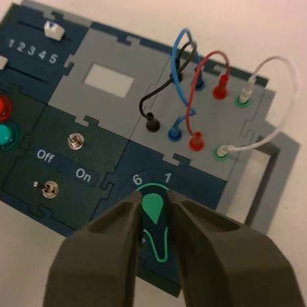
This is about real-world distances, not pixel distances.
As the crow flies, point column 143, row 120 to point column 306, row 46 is 24.4 centimetres.
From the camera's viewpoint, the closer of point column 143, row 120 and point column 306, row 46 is point column 143, row 120.
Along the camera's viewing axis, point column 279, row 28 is 36.1 centimetres out.
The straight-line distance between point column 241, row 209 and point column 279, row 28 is 24.7 centimetres.
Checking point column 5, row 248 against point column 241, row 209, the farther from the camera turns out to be point column 5, row 248.
